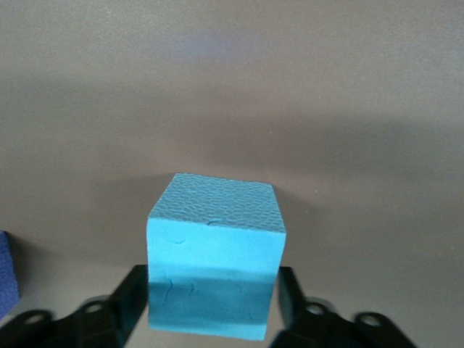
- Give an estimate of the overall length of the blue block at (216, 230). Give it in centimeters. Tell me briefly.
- The estimate for the length of the blue block at (216, 230) is 8.3 cm.
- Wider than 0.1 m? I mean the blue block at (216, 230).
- no
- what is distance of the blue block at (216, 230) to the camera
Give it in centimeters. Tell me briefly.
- The camera sees the blue block at (216, 230) at a depth of 12.0 cm.
